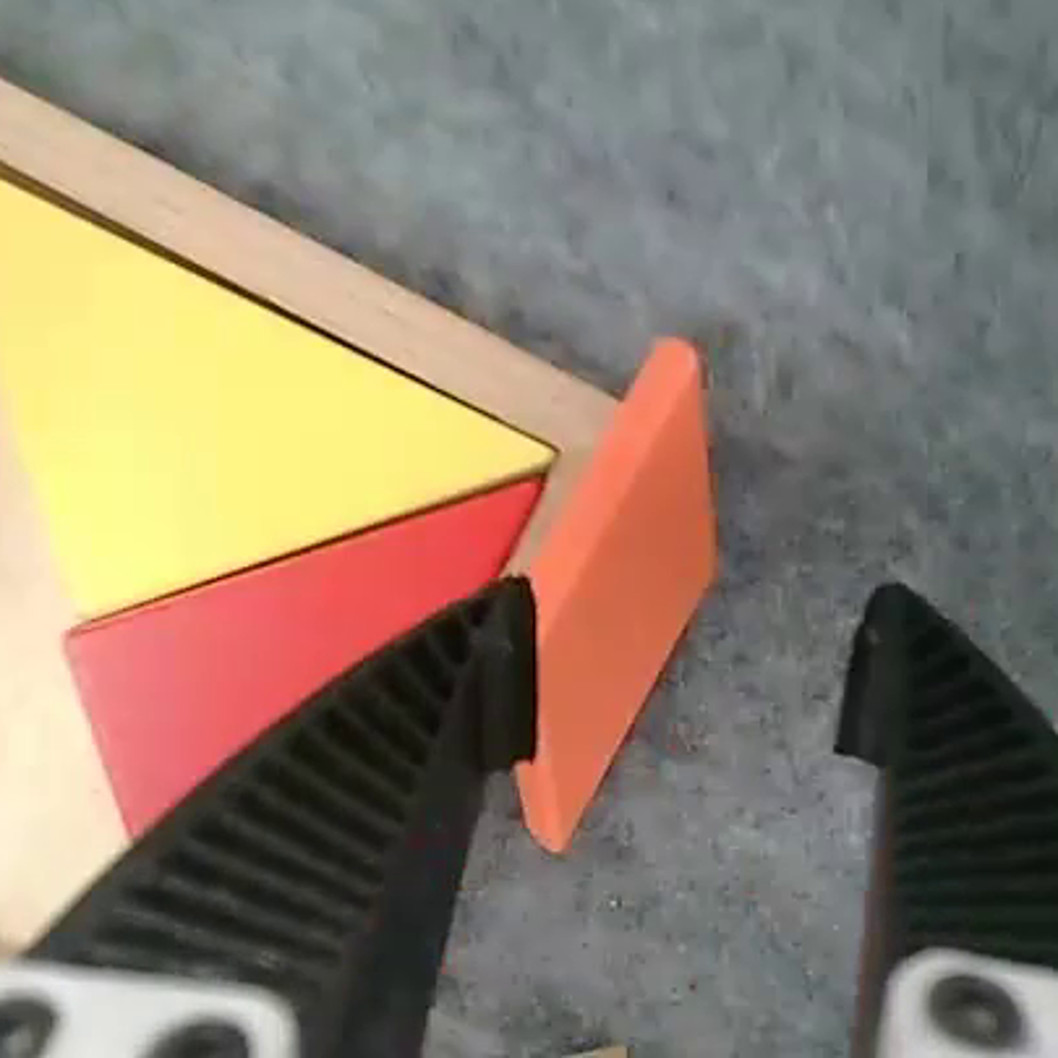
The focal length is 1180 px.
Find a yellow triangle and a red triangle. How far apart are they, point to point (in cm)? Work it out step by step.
Yellow triangle: pixel (202, 437), depth ≈ 16.7 cm
Red triangle: pixel (189, 672), depth ≈ 16.3 cm
Gap across the image ≈ 3.2 cm
Depth gap = 16.7 - 16.3 = 0.4 cm
Distance = sqrt(gap across the image^2 + depth gap^2) = sqrt(3.2^2 + 0.4^2) = 3.2 cm
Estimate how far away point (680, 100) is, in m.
0.178
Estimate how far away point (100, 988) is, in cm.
7.5
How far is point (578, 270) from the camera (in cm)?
17.7
